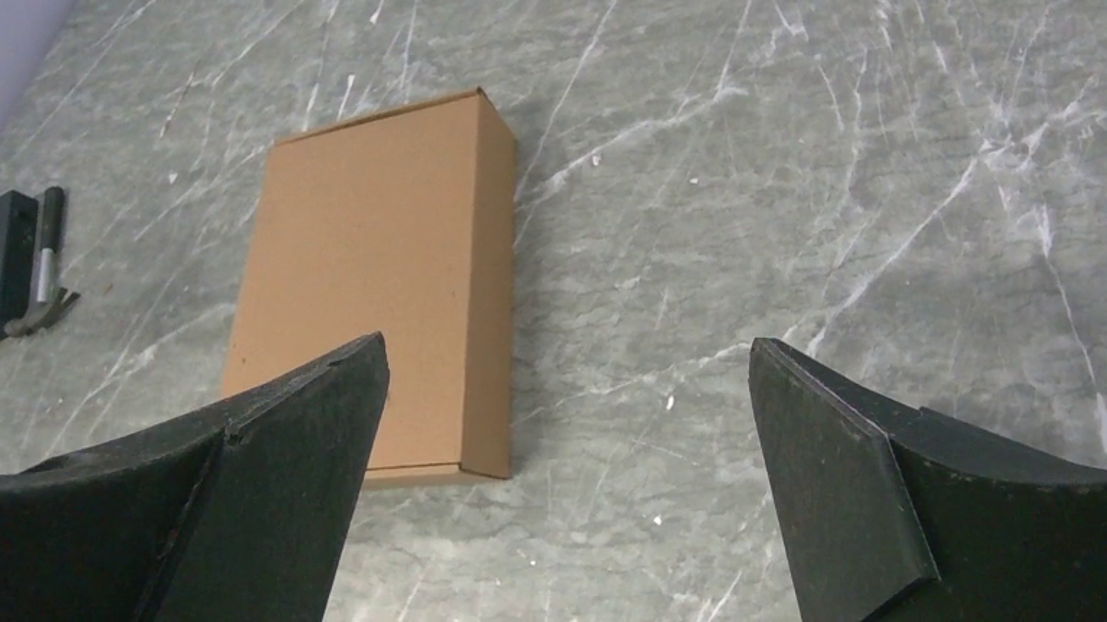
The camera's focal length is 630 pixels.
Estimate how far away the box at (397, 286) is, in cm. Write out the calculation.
True size ≈ 19.2 cm
Edges: (242, 284), (511, 289)
Size in pixels = √((511 - 242)² + (289 - 284)²) = 269 px
Depth = focal length × true size / size in pixels = 630 × 19.2 / 269 = 45.0 cm
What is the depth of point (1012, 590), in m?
0.060
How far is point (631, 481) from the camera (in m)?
0.371
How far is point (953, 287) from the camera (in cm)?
35.9
